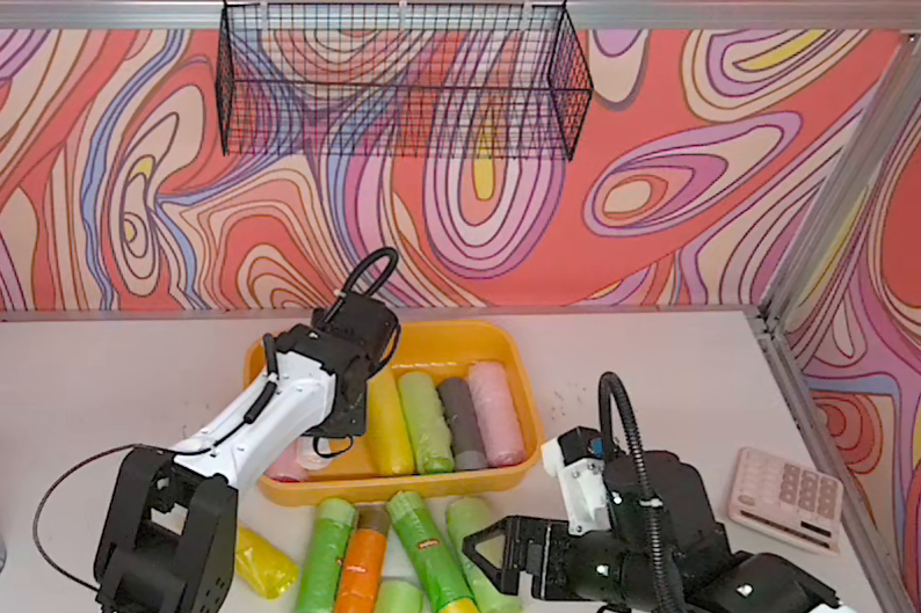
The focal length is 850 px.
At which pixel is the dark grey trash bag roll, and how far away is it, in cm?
(465, 439), 104.1 cm
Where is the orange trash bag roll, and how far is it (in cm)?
(354, 606), 91.8 cm
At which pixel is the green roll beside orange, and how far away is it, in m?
(327, 552), 0.949 m
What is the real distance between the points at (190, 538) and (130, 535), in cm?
5.2
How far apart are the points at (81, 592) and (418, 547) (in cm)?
43.0
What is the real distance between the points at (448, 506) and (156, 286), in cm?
53.2
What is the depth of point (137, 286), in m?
1.218
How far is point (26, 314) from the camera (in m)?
1.253
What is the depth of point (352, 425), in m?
0.953
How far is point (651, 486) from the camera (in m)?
0.595
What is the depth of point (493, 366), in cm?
110.4
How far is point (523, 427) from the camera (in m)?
1.054
